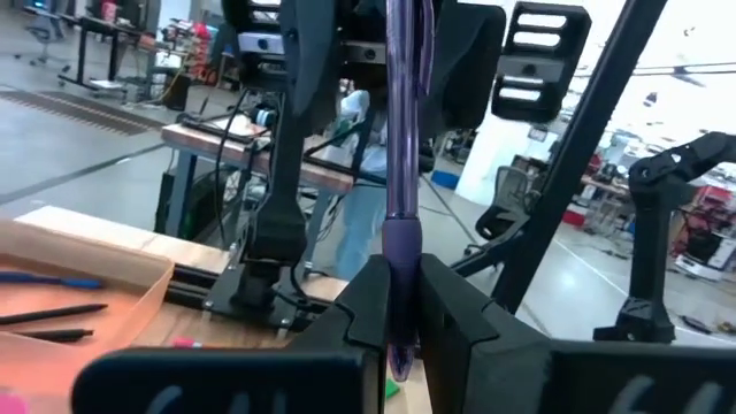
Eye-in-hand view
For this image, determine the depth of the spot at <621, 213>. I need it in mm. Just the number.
5141
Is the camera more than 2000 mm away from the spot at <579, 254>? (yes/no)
Yes
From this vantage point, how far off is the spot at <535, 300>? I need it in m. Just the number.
3.043
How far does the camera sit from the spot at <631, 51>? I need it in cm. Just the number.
43.8
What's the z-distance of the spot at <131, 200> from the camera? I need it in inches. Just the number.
105.9
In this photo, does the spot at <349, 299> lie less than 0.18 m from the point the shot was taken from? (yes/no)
Yes
